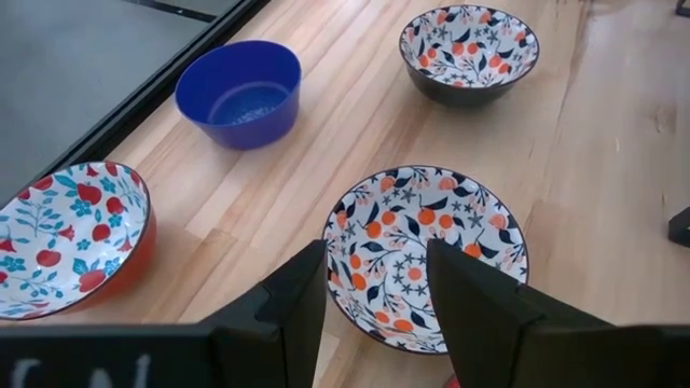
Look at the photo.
The distance separating the round floral ceramic bowl at pixel (x=78, y=222) from the fingertips is twenty-nine centimetres.
Before approaching the blue mini bowl at pixel (x=238, y=85), the arm must first move thirteen centimetres to the left and four centimetres up.
For the jaws to reach the patterned bowl at pixel (x=468, y=44), they need to travel eleven centimetres to the right, eight centimetres up and twenty-nine centimetres forward.
The forward distance from the fingertips along the gripper's axis to the blue mini bowl at pixel (x=238, y=85) is thirty centimetres.
